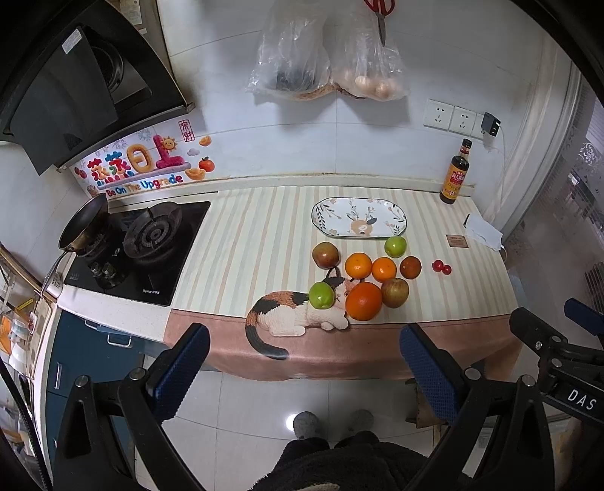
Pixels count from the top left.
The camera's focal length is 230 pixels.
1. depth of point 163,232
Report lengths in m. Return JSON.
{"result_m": 0.663}
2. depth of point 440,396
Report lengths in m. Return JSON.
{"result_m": 0.068}
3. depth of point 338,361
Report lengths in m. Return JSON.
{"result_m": 0.448}
